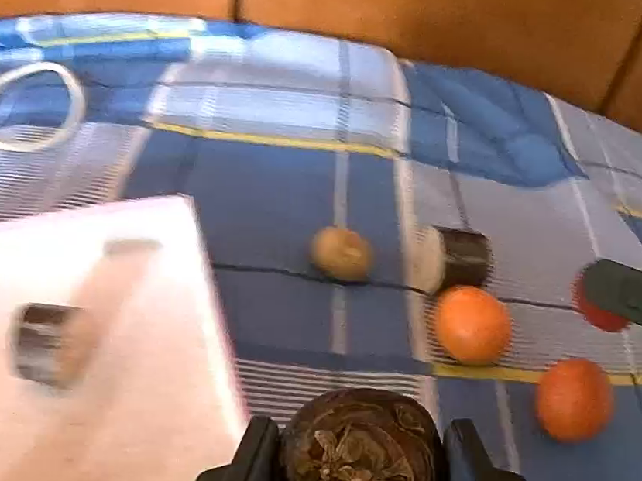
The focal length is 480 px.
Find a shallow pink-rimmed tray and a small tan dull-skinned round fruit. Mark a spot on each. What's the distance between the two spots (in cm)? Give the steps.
Shallow pink-rimmed tray: pixel (178, 261), depth ~ 21.8 cm
Small tan dull-skinned round fruit: pixel (341, 255), depth ~ 22.8 cm
Offset in the image plane ~ 7.8 cm
Depth offset = 22.8 - 21.8 = 1.0 cm
Straight-line distance = sqrt(offset in the image plane**2 + depth offset**2) = sqrt(7.8**2 + 1.0**2) = 7.9 cm
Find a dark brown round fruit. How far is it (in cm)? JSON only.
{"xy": [364, 474], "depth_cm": 10.7}
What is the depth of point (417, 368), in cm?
21.8
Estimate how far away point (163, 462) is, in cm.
16.2
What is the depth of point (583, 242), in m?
0.294
